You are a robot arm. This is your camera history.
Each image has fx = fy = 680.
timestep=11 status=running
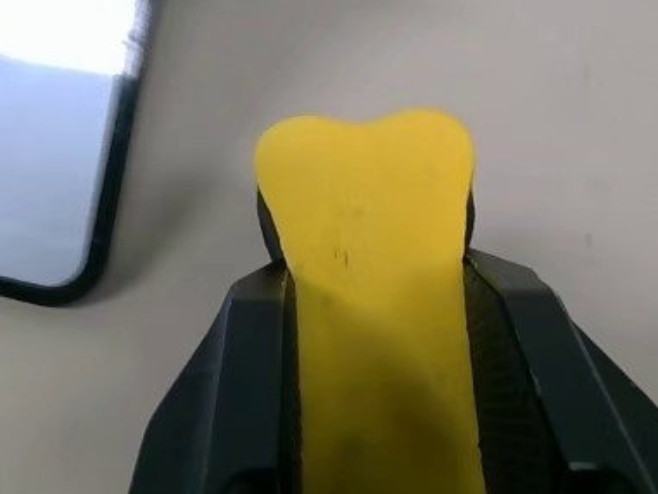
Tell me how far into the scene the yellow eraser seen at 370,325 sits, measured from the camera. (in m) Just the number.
0.090
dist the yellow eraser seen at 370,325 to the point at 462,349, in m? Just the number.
0.012
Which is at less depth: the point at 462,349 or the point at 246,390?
point at 246,390
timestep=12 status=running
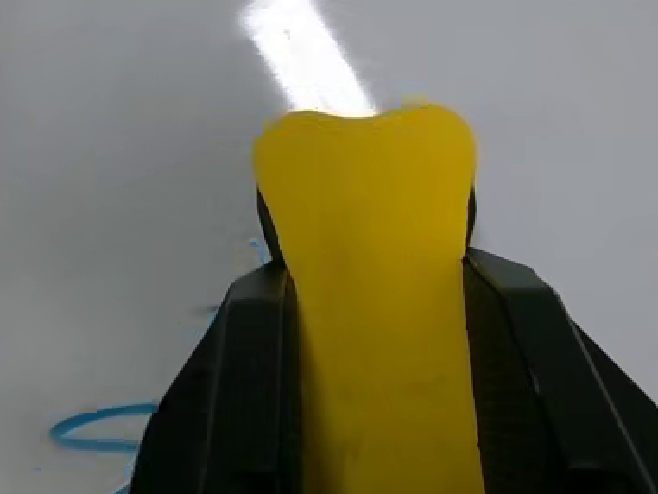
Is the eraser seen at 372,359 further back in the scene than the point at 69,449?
no
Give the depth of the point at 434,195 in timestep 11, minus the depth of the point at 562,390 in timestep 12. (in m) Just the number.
0.033
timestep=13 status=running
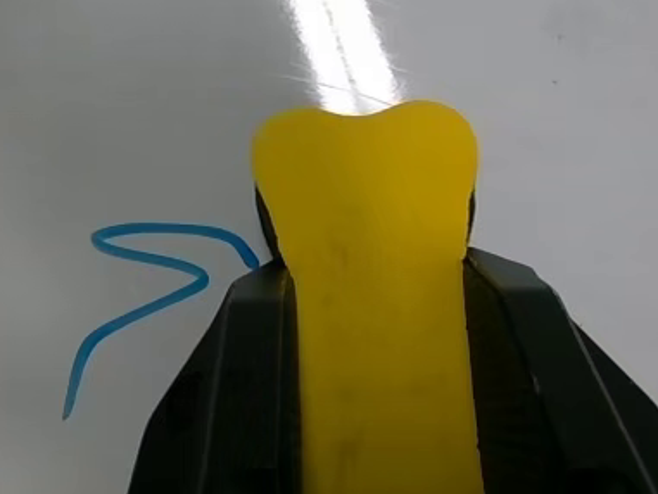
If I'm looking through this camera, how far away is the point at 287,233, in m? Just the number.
0.091
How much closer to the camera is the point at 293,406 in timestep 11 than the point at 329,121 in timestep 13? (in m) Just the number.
0.027
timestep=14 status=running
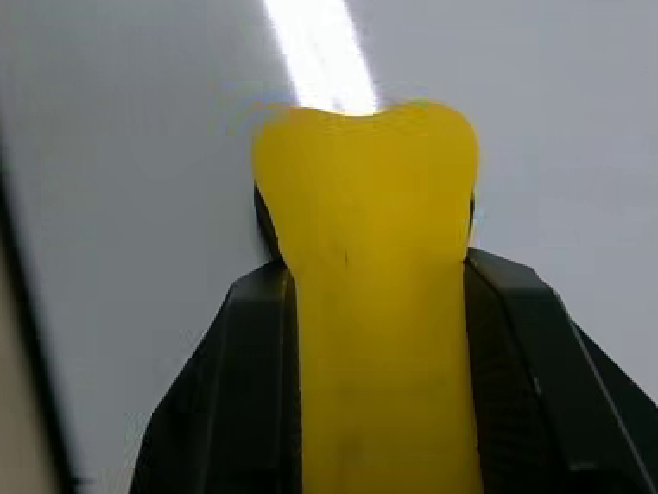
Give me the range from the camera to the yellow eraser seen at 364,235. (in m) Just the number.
0.094
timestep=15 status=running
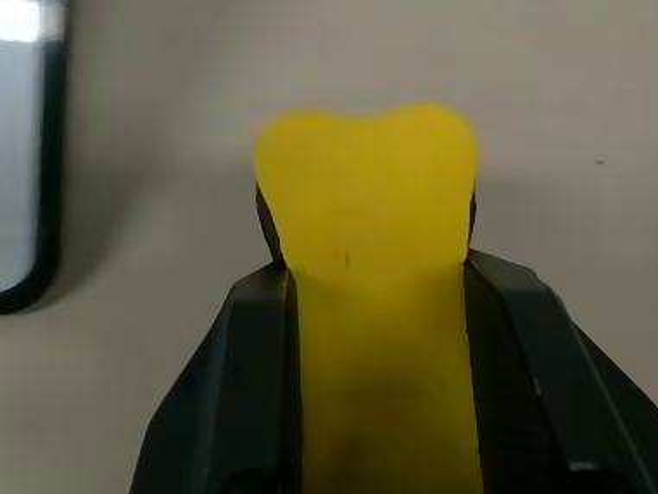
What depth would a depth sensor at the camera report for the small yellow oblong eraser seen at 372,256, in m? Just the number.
0.094
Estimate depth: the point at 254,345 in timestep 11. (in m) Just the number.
0.073
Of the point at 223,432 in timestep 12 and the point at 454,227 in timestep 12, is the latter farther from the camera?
yes
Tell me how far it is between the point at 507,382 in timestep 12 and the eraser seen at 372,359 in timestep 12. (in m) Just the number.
0.019
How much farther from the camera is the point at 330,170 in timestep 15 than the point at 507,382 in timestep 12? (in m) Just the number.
0.024
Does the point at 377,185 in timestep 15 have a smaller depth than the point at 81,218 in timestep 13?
yes
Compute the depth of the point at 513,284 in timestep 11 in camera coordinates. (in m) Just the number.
0.085
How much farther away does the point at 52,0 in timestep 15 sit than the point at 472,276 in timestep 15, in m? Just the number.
0.020
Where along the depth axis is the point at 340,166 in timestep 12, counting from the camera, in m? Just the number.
0.098
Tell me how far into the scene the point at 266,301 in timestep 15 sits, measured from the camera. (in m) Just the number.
0.081
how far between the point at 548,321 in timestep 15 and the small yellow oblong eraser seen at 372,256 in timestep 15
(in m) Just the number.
0.026
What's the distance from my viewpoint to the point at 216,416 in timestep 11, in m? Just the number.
0.066
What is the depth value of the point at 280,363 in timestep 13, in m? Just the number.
0.075
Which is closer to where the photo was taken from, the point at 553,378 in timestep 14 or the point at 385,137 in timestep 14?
point at 553,378 in timestep 14
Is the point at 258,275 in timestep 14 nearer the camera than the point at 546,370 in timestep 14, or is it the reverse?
point at 546,370 in timestep 14
